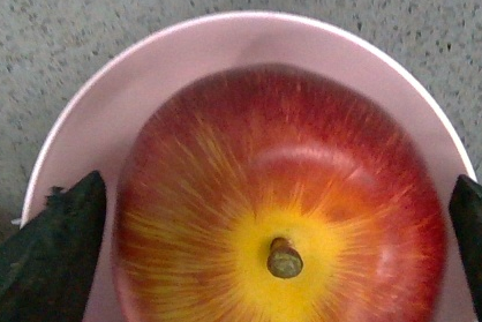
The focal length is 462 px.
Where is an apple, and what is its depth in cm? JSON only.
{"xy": [280, 256], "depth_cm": 8.3}
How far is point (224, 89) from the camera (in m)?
0.092
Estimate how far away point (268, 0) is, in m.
0.185
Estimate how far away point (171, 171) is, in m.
0.088
